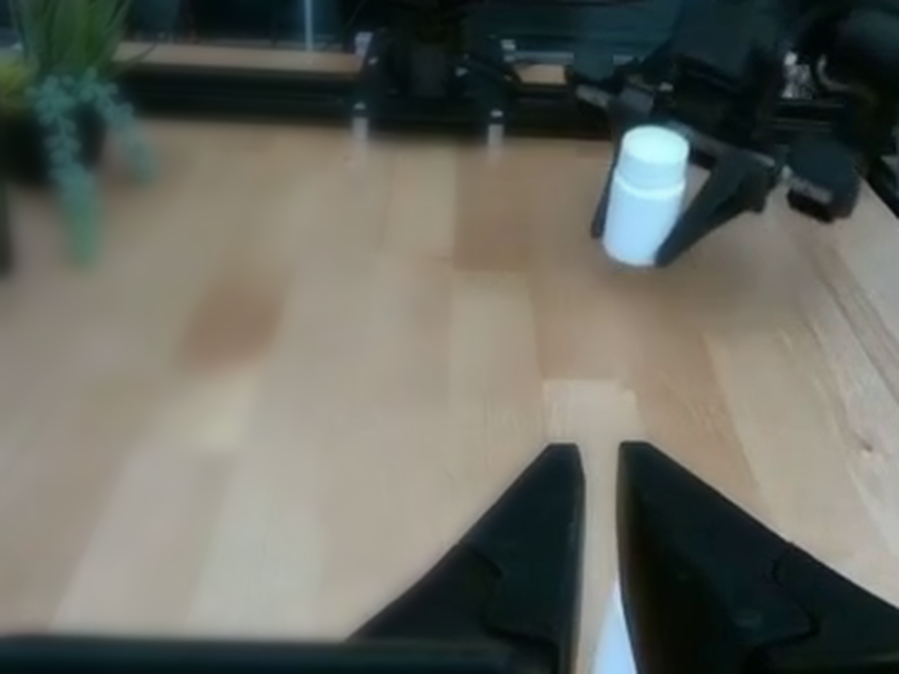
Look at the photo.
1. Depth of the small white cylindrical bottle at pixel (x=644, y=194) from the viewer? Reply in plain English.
The depth is 16.8 inches.
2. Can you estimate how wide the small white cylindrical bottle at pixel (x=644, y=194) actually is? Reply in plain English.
Something like 1.6 inches.
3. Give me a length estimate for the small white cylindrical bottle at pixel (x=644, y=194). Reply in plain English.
Roughly 3.0 inches.
